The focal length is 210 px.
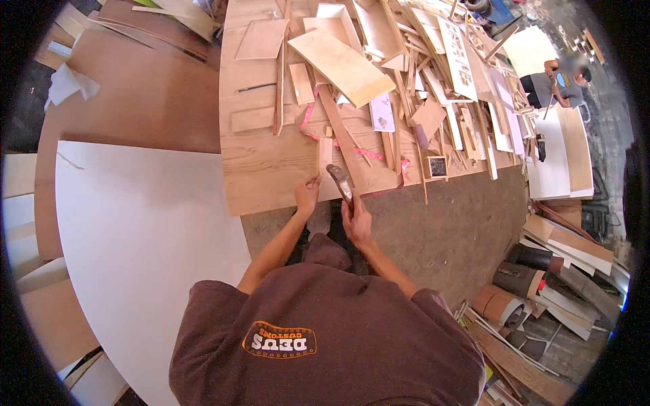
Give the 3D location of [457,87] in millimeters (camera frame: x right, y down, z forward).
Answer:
(571, -457, 654)

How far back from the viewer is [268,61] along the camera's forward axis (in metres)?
0.672

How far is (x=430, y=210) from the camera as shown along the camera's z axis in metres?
1.664

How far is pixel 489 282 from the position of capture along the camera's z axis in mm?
1664

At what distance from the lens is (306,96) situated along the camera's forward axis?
708 millimetres

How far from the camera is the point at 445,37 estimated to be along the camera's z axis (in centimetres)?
66.4

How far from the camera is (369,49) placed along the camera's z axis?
648 millimetres

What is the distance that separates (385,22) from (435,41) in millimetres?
249

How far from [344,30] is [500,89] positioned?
3.048 ft

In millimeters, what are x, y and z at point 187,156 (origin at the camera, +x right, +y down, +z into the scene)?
(-794, -228, 1016)

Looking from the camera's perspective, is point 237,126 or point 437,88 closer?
point 237,126

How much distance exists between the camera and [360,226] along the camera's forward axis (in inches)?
21.36

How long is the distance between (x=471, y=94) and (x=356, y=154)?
623 mm

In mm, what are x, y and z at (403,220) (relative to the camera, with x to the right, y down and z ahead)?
(680, 207, 1649)

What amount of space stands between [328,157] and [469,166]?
73.2cm

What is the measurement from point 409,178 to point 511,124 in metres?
0.749

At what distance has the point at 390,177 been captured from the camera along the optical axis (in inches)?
30.30

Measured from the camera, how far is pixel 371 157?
758mm

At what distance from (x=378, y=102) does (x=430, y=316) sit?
28.82 inches

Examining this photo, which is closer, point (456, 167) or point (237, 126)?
point (237, 126)
